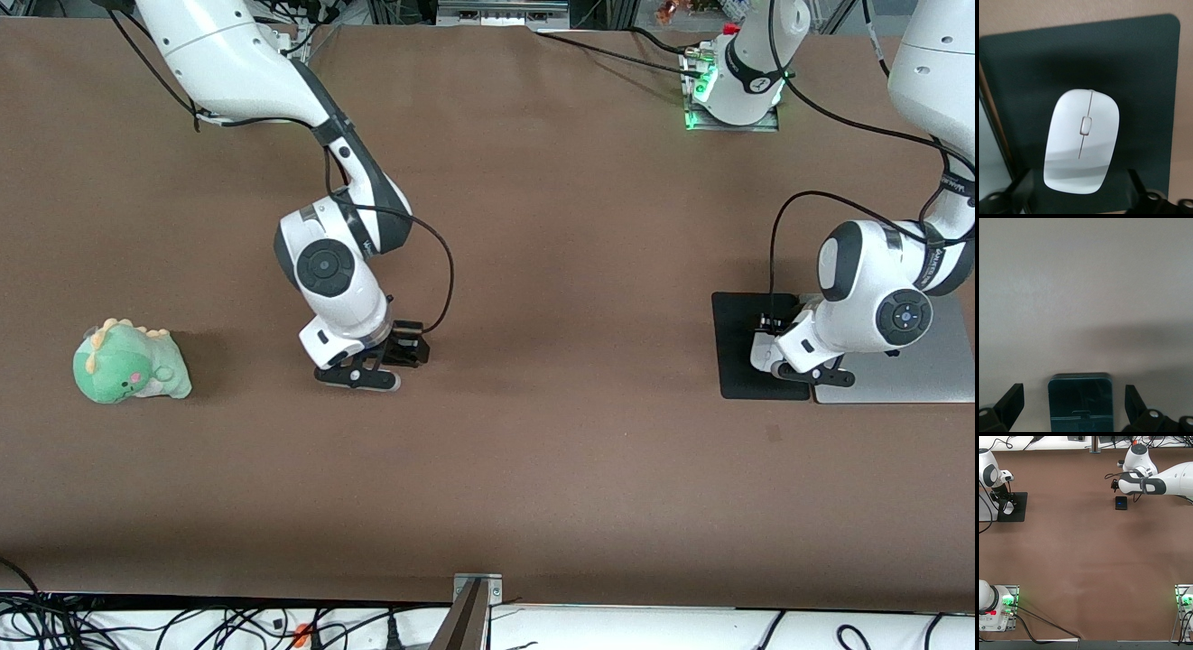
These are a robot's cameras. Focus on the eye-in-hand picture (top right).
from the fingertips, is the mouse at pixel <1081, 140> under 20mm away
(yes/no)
No
